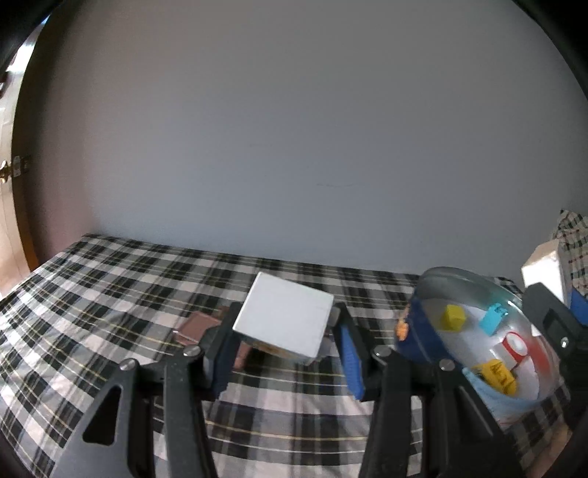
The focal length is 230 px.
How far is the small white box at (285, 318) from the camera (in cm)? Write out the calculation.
Real size ≈ 3.8 cm
Edges: (242, 304), (325, 332)
Size in pixels = sqrt((325 - 242)^2 + (332 - 304)^2) = 88 px
Depth = focal length * real size / size in pixels = 230 * 3.8 / 88 = 9.9 cm
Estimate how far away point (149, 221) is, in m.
0.376
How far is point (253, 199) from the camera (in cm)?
35.8
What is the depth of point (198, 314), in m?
0.220
